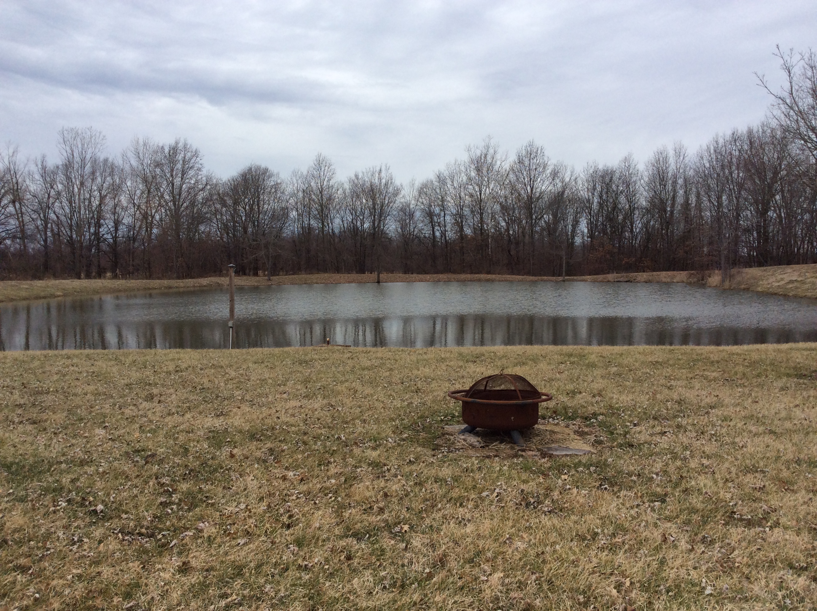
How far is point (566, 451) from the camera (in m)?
5.805
